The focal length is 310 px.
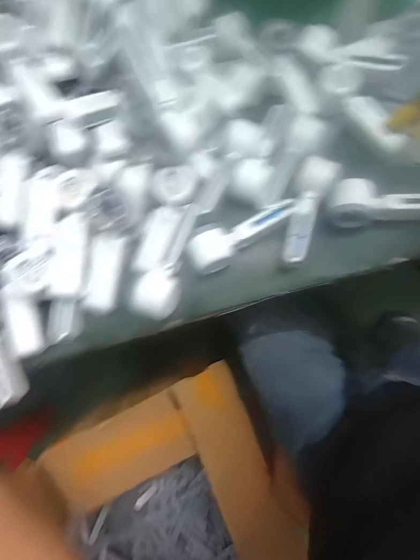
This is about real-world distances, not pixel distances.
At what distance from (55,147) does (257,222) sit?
302 mm

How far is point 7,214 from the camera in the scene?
44.0 cm

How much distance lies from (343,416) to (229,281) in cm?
29.8

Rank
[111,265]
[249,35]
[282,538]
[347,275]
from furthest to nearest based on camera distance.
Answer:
[282,538] > [249,35] > [347,275] > [111,265]

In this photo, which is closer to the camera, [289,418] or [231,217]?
[231,217]

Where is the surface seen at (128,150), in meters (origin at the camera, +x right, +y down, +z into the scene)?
(-0.121, -0.192, 0.457)

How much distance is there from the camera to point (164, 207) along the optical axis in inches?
17.97

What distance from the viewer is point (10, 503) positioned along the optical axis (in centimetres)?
31.0

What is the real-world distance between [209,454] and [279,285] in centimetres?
37.1

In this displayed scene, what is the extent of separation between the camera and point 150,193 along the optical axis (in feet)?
1.482

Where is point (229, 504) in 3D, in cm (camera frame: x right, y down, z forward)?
(3.7, 42.5, 58.5)

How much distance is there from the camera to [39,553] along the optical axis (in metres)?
0.284

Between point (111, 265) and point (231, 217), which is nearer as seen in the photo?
point (111, 265)

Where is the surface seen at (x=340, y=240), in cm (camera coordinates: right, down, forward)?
(19.7, -6.0, 46.8)

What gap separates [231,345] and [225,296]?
179 mm

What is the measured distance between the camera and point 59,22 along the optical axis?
469 millimetres

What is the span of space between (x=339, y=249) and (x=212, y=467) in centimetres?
47.2

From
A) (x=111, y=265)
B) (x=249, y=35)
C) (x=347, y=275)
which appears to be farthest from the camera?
(x=249, y=35)

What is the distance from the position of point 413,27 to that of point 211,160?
0.403 meters

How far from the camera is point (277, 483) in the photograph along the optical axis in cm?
61.9

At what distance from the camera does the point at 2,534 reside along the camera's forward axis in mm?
284

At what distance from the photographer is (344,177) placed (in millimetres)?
442

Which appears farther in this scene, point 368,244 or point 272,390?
point 272,390
